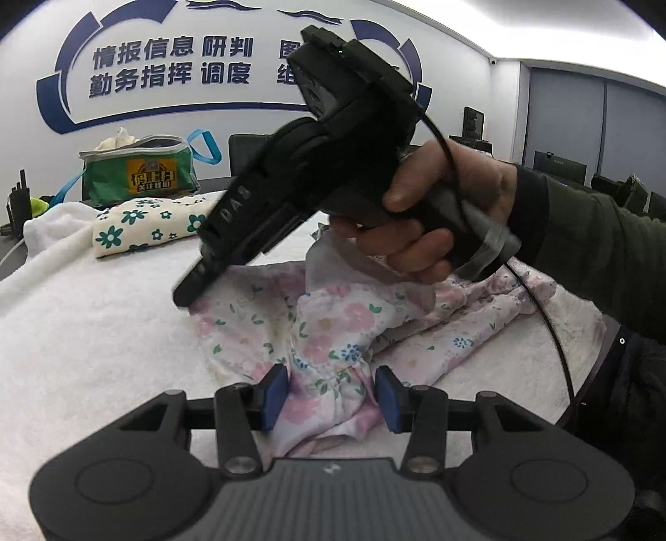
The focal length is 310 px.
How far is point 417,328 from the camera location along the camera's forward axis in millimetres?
207

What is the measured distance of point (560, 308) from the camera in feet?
0.893

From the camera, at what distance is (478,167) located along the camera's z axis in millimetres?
161

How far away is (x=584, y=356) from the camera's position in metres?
0.205

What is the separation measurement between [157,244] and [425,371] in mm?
355

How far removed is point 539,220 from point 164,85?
112.24 inches

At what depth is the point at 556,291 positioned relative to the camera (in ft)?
1.007

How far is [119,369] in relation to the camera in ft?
0.526

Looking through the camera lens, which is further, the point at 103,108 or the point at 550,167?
the point at 550,167

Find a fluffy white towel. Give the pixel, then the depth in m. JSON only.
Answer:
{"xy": [83, 354], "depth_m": 0.165}

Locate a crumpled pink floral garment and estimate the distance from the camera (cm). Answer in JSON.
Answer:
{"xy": [333, 316], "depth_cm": 16.8}

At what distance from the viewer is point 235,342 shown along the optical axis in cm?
17.7

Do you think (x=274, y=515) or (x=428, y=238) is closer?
(x=274, y=515)

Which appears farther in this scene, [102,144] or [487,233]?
[102,144]

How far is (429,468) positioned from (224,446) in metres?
0.050

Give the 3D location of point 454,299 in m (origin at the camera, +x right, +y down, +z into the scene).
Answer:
(0.095, -0.001, 0.231)

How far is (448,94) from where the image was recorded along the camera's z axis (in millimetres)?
3144

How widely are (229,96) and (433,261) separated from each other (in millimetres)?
2817

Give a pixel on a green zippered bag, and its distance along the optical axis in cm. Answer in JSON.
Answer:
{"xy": [142, 175], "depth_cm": 58.7}

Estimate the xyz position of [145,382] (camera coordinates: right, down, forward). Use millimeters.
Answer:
(-112, 49, 156)
